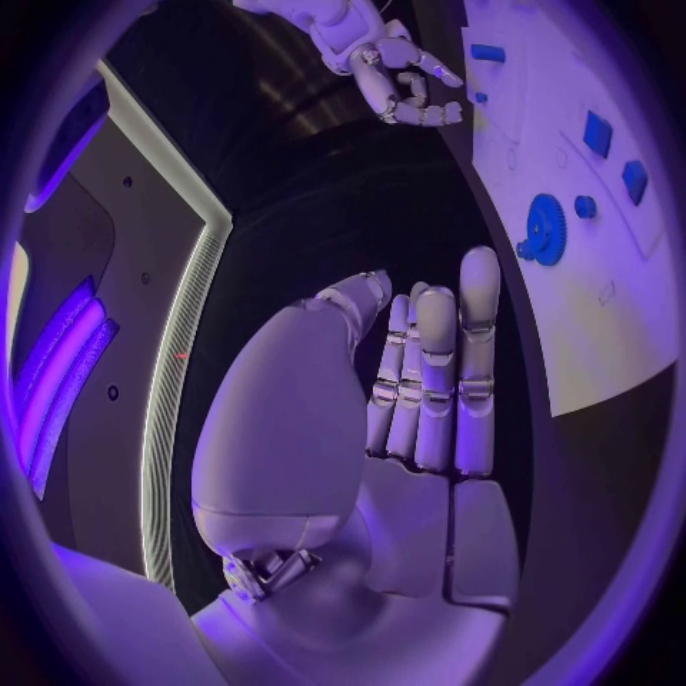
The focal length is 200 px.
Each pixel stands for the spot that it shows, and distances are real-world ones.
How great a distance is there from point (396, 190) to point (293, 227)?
2.058 feet

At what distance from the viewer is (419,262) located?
2.481ft

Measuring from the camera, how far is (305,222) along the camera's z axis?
1.067 metres

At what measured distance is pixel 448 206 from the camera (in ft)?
2.548

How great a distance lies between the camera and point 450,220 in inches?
29.63

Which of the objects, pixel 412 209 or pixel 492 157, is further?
pixel 412 209

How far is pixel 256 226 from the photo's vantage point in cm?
126.9

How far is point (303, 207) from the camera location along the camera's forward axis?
111.3cm

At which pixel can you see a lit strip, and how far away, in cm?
(179, 345), 113.5 cm

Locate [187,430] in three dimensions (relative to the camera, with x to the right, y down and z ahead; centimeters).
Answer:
(-106.8, 46.5, 101.2)

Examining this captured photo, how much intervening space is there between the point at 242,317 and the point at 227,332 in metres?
0.134

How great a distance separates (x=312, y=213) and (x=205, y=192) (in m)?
1.168

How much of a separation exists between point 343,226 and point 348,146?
27.65 inches

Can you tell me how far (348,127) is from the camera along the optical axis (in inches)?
41.21

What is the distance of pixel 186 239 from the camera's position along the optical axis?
4.020 feet

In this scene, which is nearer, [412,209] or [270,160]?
[412,209]

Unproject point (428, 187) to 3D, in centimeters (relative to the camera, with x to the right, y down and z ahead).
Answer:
(42.7, -65.5, 83.9)

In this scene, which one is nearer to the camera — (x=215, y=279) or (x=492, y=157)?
(x=492, y=157)
